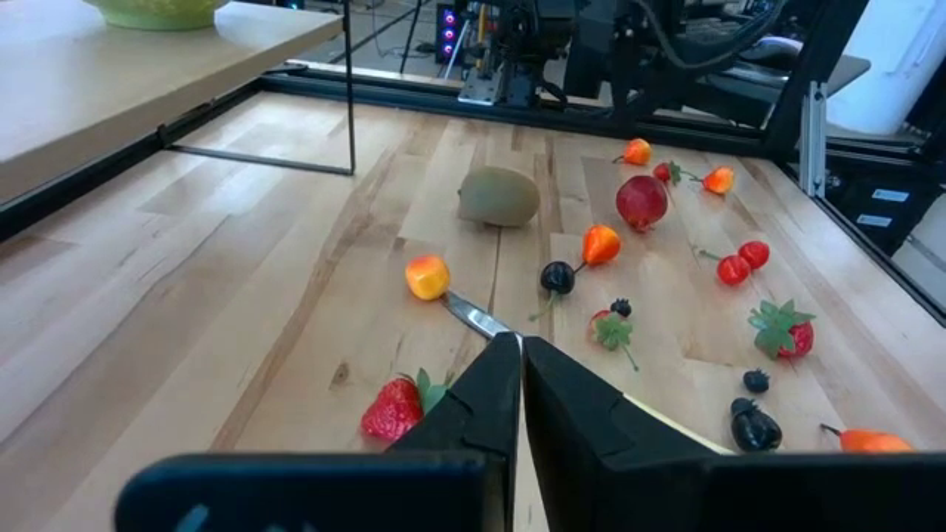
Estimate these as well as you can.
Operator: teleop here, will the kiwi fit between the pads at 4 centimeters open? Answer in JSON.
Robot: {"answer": false}
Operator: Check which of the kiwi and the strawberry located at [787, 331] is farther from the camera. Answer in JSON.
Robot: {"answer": "kiwi"}
